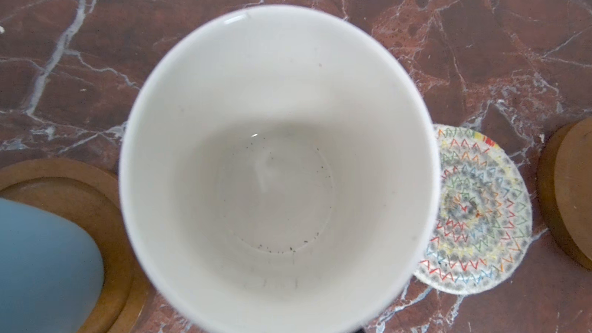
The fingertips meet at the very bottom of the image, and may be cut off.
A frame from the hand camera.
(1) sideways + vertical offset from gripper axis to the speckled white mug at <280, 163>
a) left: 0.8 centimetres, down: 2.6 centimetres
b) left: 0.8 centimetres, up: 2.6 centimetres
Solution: b
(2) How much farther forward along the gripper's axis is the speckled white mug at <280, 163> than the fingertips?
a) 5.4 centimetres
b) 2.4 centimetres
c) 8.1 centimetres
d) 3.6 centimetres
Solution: c
